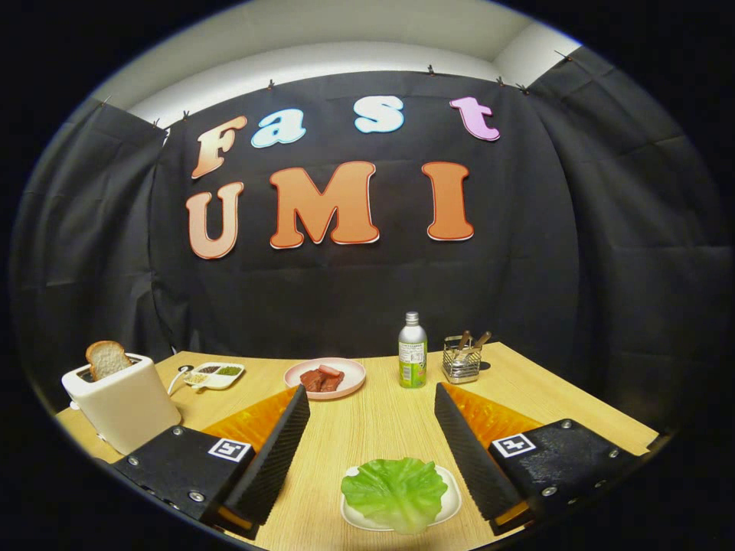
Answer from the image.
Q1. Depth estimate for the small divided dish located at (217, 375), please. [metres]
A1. 0.527 metres.

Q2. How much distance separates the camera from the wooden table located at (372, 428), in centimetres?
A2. 35.9 centimetres.

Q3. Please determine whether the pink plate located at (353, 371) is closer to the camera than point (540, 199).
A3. Yes.

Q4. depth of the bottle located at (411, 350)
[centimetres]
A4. 49.1 centimetres.

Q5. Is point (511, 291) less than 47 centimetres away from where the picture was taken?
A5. No.

